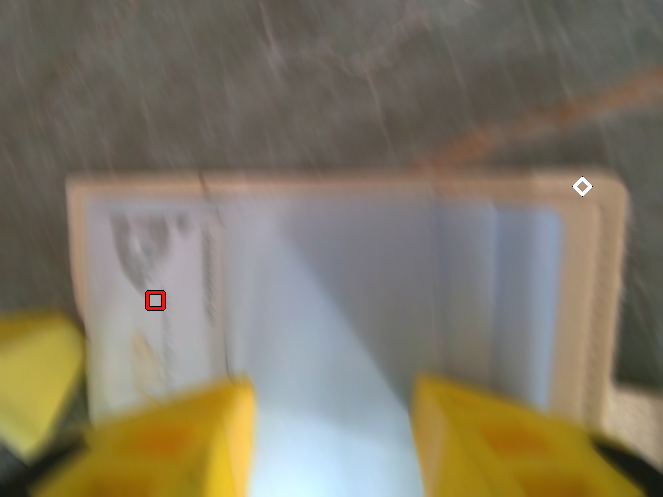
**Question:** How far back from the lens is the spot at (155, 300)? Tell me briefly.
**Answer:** The spot at (155, 300) sits about 12.0 cm away.

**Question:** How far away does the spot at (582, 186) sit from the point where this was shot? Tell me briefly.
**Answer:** That's 7.3 cm.

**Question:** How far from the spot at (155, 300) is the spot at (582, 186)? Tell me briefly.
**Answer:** Somewhere around 11.2 cm.

